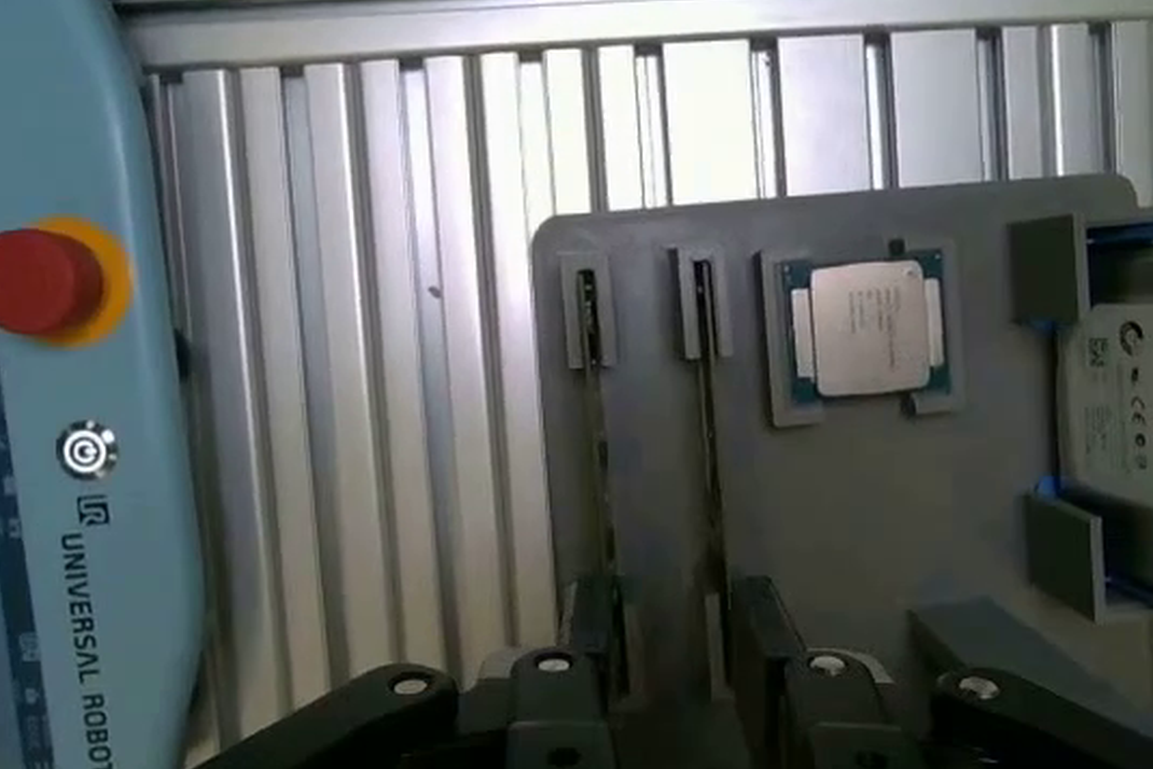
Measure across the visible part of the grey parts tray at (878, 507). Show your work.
Actual span ≈ 17.4 cm
Edges: (549, 468), (1053, 445)
Apparent span = √((1053 − 549)² + (468 − 445)²) = 505 px
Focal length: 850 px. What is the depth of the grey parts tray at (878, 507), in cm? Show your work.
Depth = focal length × actual span ÷ apparent span = 850 × 17.4 ÷ 505 = 29.3 cm
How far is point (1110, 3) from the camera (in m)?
0.295
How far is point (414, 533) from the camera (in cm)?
29.5
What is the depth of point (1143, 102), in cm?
29.8
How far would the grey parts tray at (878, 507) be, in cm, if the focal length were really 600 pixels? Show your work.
Depth = focal length × actual span ÷ apparent span = 600 × 17.4 ÷ 505 = 20.7 cm
